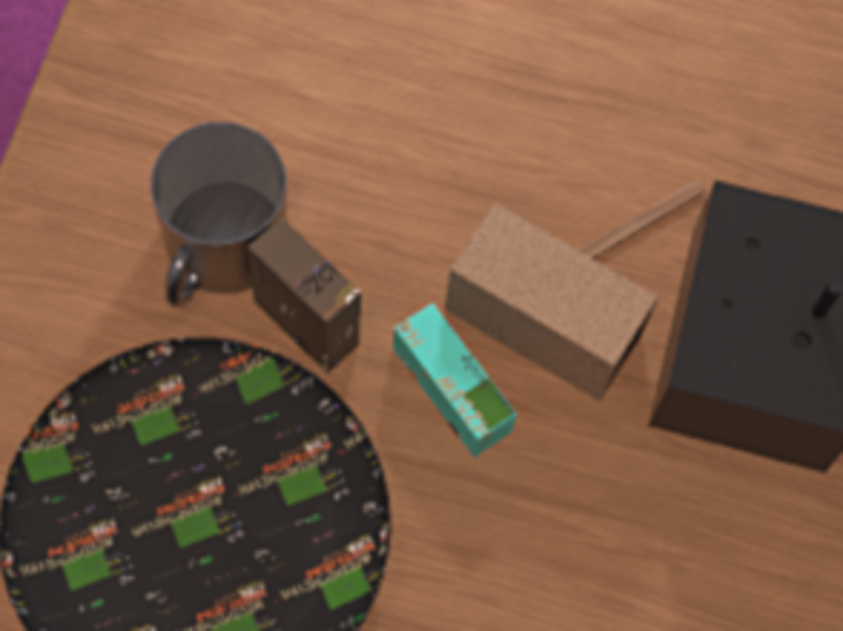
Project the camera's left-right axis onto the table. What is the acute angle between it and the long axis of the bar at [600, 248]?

around 33 degrees

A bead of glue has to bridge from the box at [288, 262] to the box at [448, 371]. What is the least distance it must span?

around 2 cm

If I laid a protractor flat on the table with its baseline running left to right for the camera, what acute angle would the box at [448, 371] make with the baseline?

around 55 degrees

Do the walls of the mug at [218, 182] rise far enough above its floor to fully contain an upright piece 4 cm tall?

yes

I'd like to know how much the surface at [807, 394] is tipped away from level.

around 0 degrees

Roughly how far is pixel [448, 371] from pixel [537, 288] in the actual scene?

around 7 cm

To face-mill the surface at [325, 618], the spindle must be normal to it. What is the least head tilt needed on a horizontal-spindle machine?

around 68 degrees

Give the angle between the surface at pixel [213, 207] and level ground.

around 0 degrees

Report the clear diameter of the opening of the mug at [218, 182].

around 8 cm

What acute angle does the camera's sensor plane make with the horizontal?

around 22 degrees

